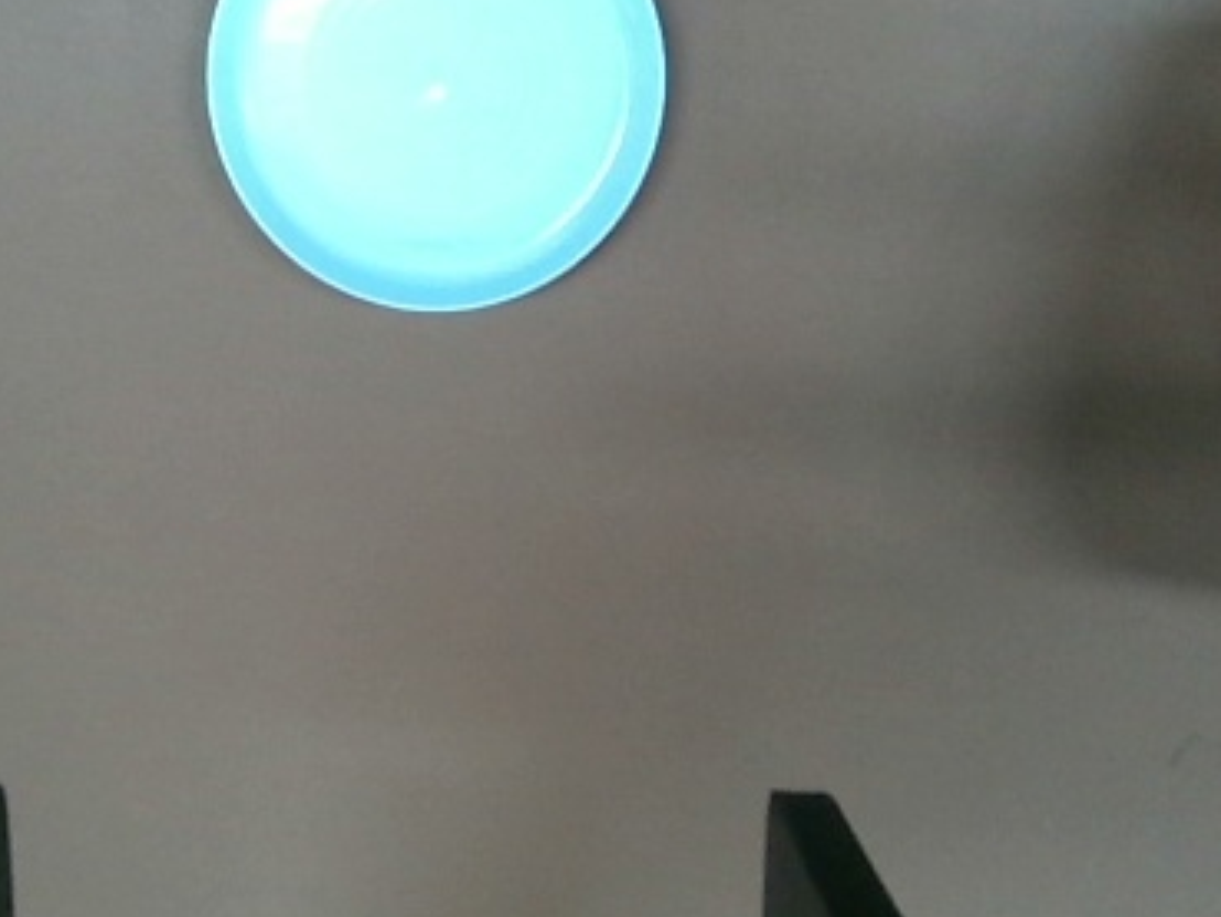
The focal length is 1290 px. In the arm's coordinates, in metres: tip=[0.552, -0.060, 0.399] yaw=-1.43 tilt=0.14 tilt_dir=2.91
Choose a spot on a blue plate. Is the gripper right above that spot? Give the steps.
Blue plate: at (435, 74)
Where the gripper would land: (489, 320)
Offset right in the image ≈ -0.019 m
Offset up in the image ≈ 0.105 m
Image right, in the arm's axes = (cos(yaw), sin(yaw)) = (cos(-1.43), sin(-1.43)) = (0.140, -0.990)
Image up, in the arm's axes = (-sin(yaw), cos(yaw)) = (0.990, 0.140)
Move = offset right × image right + offset up × image up = -0.019 × (0.140, -0.990) + 0.105 × (0.990, 0.140) = (0.101, 0.034) m
New position = tip + move = (0.552, -0.060) + (0.101, 0.034) = (0.653, -0.026) m
Distance to move = √(0.101² + 0.034²) = 0.107 m
Lined up (within 0.02 m)? 0.107 ≥ 0.02, so no
